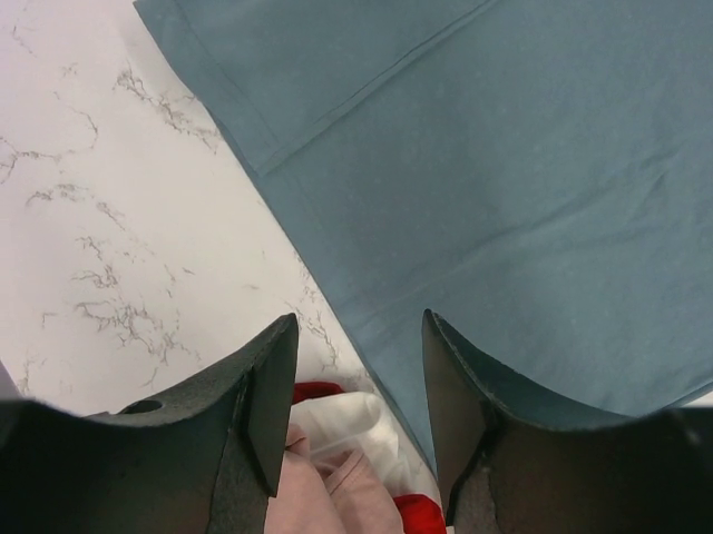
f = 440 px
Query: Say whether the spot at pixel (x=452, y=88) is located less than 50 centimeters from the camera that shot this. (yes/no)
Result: yes
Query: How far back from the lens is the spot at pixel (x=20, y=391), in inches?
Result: The range from the camera to the spot at pixel (x=20, y=391) is 12.7 inches.
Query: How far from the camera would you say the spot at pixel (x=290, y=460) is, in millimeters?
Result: Looking through the camera, the spot at pixel (x=290, y=460) is about 218 millimeters away.
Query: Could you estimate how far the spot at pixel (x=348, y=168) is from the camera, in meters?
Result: The camera sees the spot at pixel (x=348, y=168) at a depth of 0.273 meters.
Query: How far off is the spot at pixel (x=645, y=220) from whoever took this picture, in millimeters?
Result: The spot at pixel (x=645, y=220) has a depth from the camera of 257 millimeters.
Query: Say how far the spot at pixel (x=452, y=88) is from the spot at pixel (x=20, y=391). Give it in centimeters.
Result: The spot at pixel (x=20, y=391) lies at a distance from the spot at pixel (x=452, y=88) of about 37.3 centimeters.
